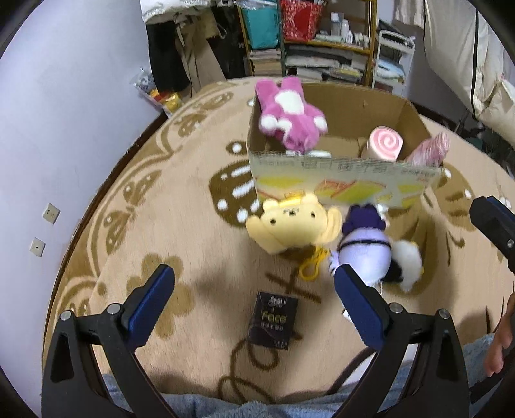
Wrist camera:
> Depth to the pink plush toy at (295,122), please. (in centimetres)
around 19.9 centimetres
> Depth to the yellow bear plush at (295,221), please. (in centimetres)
around 22.1 centimetres
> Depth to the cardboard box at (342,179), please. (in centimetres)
around 20.4 centimetres
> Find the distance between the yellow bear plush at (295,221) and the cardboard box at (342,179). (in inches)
around 2.8 inches
